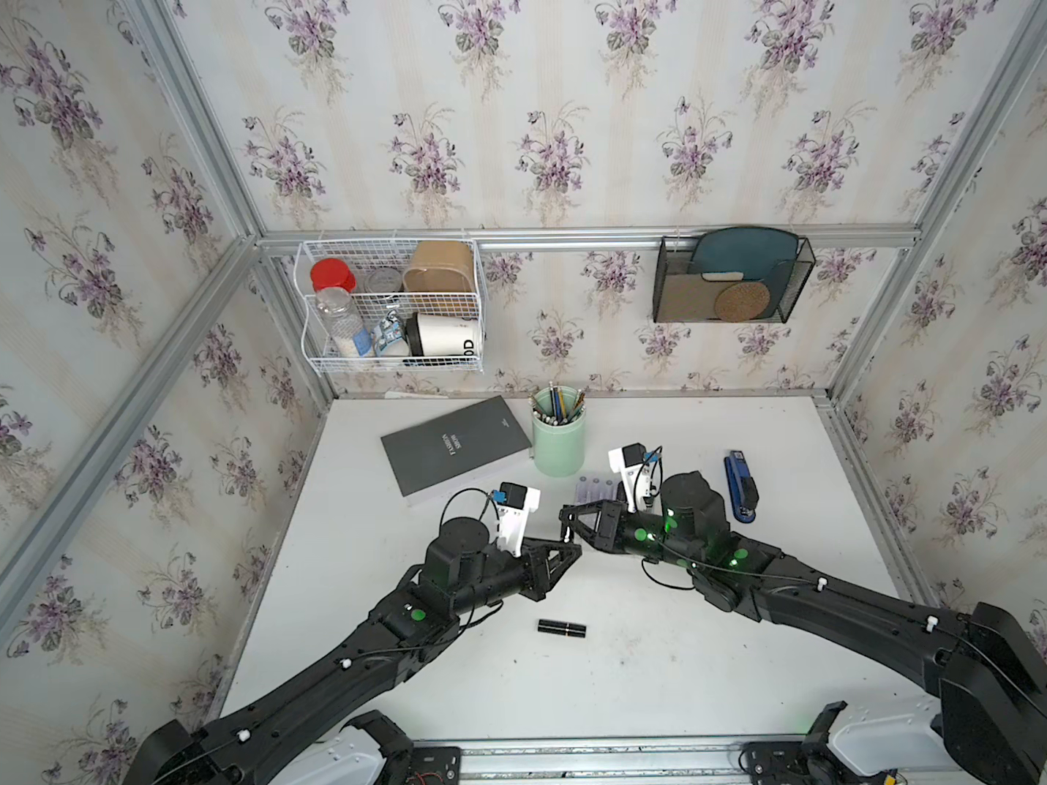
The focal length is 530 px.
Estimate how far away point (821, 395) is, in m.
1.27
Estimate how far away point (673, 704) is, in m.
0.81
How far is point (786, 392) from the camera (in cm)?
126.9
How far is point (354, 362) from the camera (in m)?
0.96
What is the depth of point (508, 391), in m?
1.27
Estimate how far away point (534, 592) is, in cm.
66.4
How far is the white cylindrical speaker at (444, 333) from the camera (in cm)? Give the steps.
Edge pixels: (406, 333), (481, 333)
True span ~ 12.8 cm
Span in pixels = 481 - 406 = 75 px
Depth = focal length * true span / span in pixels = 530 * 12.8 / 75 = 90.5 cm
